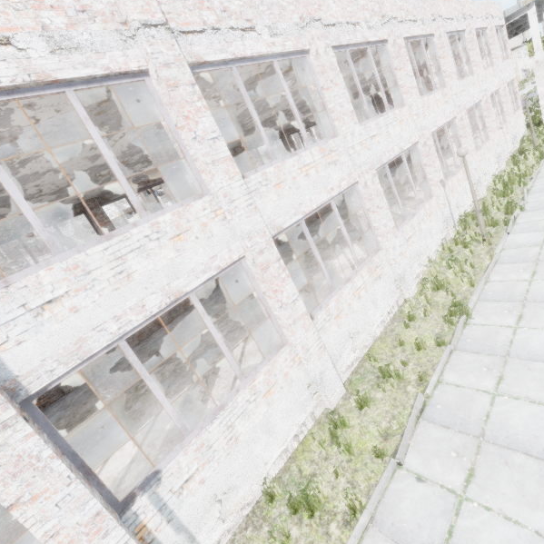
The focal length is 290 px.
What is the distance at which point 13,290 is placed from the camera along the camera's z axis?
3.66m

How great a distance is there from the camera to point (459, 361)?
20.6ft

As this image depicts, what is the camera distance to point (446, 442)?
4924mm

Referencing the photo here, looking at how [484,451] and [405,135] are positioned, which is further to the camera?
[405,135]

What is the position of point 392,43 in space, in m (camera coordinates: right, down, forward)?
(4.11, -7.77, 9.73)

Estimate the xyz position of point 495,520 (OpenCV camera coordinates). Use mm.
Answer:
(2943, 3274, 3798)

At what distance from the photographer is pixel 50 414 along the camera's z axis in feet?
36.0

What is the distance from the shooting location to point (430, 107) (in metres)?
11.4

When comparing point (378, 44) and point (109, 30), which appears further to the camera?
point (378, 44)

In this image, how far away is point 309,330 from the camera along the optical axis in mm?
6383

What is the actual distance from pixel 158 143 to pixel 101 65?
5891 mm

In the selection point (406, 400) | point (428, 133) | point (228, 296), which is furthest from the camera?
point (228, 296)

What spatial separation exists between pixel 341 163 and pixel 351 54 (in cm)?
601

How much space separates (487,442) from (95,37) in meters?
8.75

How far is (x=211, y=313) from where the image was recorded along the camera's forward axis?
1307 centimetres

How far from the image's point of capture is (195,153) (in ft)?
16.9

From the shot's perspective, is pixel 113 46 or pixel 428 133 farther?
pixel 428 133

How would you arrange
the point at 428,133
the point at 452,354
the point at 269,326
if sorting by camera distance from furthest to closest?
the point at 428,133
the point at 269,326
the point at 452,354

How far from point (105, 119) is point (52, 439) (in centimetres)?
625

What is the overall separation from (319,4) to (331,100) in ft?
8.46

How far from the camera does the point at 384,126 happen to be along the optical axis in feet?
30.2

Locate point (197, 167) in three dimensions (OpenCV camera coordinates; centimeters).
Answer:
(-136, -192, 535)

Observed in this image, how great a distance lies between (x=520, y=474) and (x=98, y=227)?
15.2 m
